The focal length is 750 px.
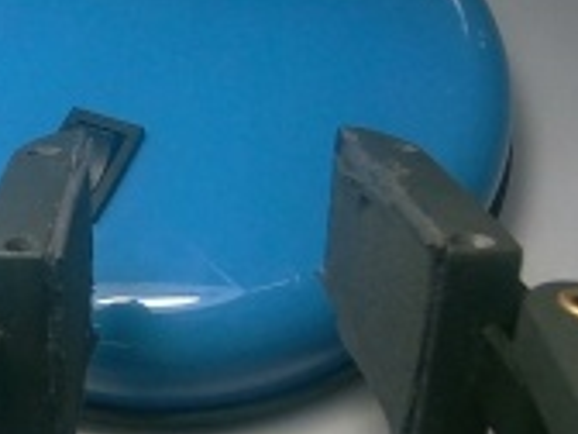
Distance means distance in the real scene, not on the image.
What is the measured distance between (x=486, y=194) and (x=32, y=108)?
0.085 meters

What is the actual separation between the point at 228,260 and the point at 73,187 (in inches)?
1.68

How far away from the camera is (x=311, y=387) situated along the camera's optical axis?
13.2cm

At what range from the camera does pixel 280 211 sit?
0.129 metres

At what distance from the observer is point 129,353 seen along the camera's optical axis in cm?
11.9

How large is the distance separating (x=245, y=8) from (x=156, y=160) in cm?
4.1

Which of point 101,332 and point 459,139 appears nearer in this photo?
point 101,332

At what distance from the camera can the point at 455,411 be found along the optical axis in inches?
3.20

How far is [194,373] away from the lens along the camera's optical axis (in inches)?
4.78

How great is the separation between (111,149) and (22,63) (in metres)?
0.030

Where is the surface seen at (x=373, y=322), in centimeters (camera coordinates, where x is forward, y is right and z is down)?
(9.0, 0.9, 1.2)

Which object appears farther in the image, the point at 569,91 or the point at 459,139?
the point at 569,91

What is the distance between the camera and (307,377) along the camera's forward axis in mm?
130

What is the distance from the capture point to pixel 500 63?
0.152 m

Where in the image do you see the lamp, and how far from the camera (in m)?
(177,111), 0.138 m

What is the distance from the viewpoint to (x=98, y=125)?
132 mm

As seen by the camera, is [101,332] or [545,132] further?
[545,132]

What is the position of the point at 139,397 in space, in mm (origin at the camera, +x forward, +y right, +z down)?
(123, -25, 30)
